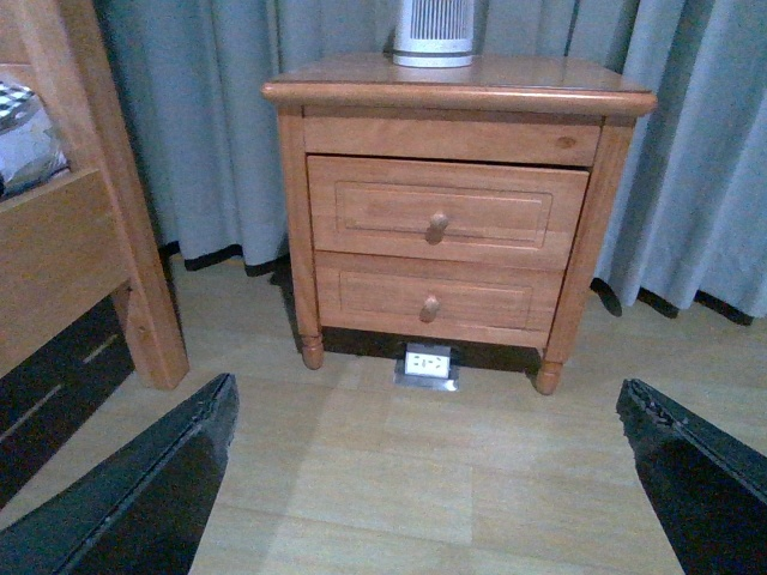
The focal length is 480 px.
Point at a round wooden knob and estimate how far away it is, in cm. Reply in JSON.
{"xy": [438, 224], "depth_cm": 66.2}
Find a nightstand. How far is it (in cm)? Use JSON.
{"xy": [448, 192], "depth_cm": 63.9}
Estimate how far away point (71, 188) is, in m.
0.592
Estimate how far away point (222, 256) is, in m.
1.247
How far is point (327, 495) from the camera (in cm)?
66.0
